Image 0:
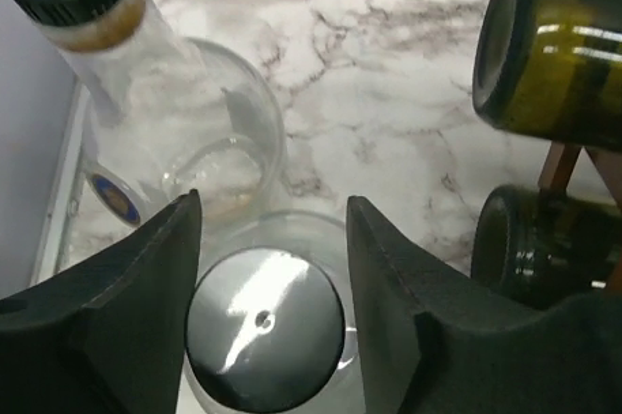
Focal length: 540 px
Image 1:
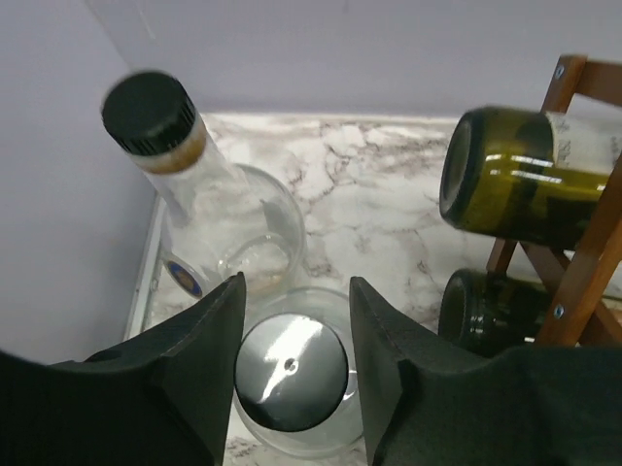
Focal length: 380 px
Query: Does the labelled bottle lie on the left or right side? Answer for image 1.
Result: right
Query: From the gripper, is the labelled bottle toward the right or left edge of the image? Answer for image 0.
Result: right
